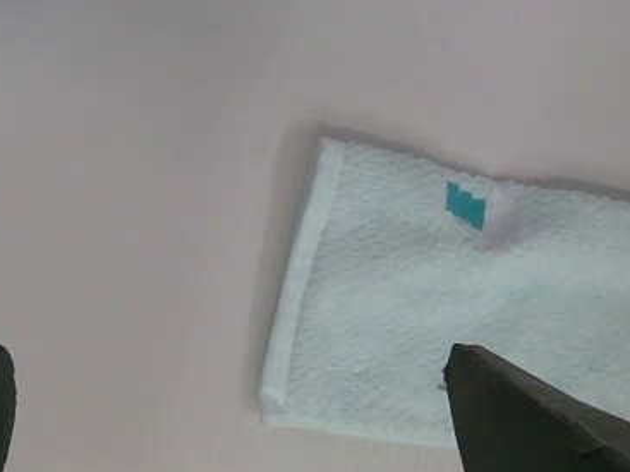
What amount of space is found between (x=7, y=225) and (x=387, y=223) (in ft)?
0.540

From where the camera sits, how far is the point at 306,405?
32.2cm

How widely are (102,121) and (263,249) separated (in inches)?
3.51

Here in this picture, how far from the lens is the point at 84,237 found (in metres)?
0.310

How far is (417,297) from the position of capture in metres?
0.332

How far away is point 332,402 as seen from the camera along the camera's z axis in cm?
32.5

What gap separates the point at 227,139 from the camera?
32.2cm

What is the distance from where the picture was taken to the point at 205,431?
31.6cm

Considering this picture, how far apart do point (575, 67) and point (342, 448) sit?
0.200 metres

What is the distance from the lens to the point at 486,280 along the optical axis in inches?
13.26

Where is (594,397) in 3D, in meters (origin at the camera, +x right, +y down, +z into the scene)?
(0.124, 0.073, 0.341)

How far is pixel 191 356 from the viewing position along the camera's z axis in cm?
31.6

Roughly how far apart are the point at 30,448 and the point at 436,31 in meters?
0.256

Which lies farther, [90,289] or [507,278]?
[507,278]

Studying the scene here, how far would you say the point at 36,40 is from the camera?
310 mm

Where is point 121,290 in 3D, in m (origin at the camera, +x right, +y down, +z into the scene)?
(-0.084, 0.024, 0.312)

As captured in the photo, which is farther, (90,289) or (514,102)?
(514,102)

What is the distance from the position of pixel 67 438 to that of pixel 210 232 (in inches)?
4.28

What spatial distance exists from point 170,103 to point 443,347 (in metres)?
0.162

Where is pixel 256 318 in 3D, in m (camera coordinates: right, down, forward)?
(-0.026, 0.036, 0.321)

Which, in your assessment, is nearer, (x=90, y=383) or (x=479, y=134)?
(x=90, y=383)
